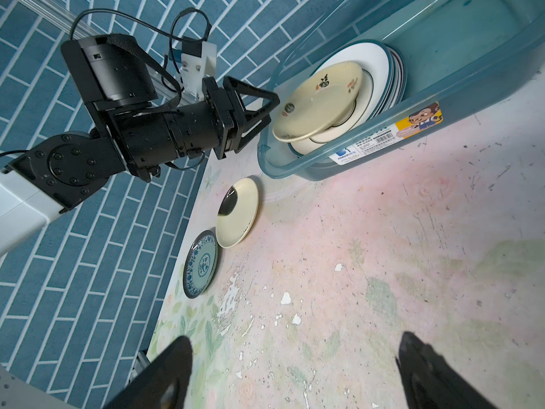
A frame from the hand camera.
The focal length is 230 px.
Compute the distance from the fingertips to the pale yellow lettered plate at <319, 102>. 13.1in
